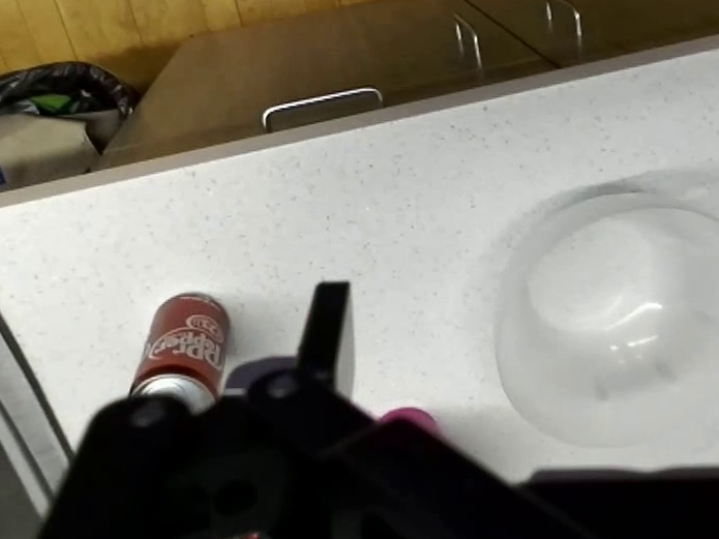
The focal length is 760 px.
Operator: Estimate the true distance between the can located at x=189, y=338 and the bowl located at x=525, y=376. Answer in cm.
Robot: 25.9
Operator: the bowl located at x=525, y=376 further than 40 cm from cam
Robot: yes
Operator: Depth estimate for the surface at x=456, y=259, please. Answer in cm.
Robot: 57.9
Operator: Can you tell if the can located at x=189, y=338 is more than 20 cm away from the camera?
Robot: yes
